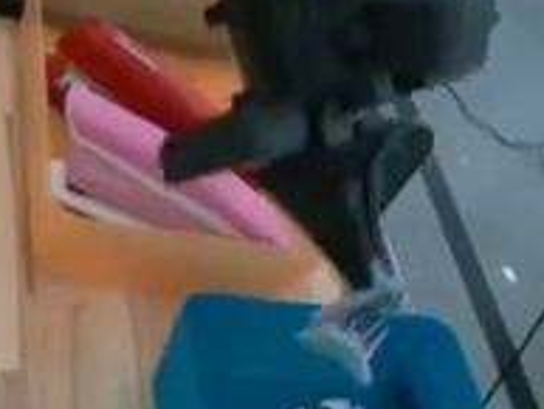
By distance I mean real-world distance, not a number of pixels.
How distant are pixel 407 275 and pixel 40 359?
1612 millimetres

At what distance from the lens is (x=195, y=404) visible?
1.507 feet

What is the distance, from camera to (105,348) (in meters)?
0.533

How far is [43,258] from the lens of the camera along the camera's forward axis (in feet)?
1.767

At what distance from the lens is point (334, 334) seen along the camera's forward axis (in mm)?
469

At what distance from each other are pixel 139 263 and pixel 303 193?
0.151 meters

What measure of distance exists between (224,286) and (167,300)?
37 millimetres

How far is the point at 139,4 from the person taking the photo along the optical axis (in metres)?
0.698

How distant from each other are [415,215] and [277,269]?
1.669 meters

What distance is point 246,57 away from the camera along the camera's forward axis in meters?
0.420

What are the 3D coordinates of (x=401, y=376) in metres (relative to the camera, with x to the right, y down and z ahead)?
(0.081, 0.111, 0.598)

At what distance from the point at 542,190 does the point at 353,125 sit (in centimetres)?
220.7

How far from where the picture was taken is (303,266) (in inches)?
22.82

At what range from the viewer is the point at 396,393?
1.968 feet

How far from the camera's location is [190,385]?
0.469 meters

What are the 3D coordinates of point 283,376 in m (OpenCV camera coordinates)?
(0.006, 0.108, 0.573)

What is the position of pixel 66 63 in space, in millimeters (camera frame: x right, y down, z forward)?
(-141, -95, 619)

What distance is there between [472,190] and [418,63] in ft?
6.666
